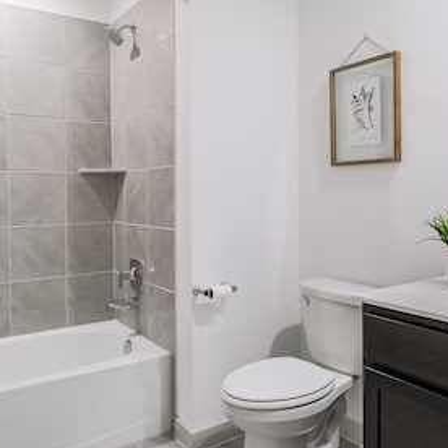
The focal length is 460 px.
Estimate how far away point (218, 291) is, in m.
2.10
